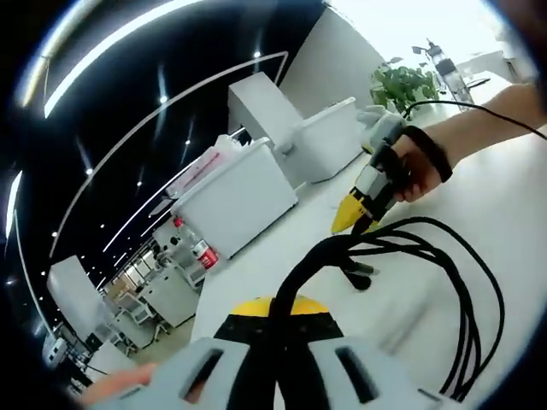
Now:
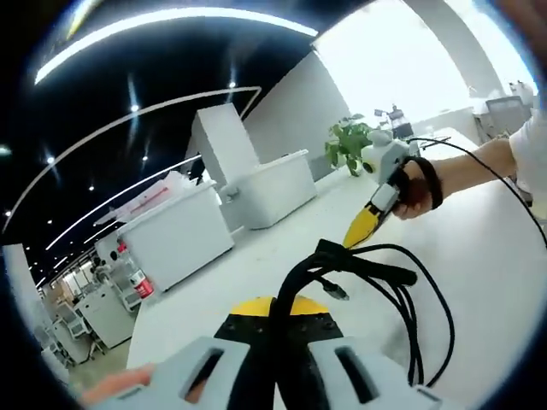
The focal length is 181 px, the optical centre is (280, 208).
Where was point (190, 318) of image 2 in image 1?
[259, 278]
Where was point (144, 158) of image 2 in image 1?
[187, 142]
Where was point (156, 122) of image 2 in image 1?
[192, 108]
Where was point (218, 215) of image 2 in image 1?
[277, 171]
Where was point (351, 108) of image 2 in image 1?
[384, 56]
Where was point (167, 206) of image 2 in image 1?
[222, 171]
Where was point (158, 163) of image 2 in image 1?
[202, 144]
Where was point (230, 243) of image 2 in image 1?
[294, 200]
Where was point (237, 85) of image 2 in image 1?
[261, 55]
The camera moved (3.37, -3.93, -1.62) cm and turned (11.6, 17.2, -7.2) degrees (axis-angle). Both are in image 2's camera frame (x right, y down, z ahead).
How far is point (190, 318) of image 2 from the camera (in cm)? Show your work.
Same point in image 1: (259, 278)
Lens distortion: too large to triangulate
Depth ≈ 29.7 cm
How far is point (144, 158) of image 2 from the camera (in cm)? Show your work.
Same point in image 1: (187, 142)
Lens distortion: too large to triangulate
Depth ≈ 314.2 cm
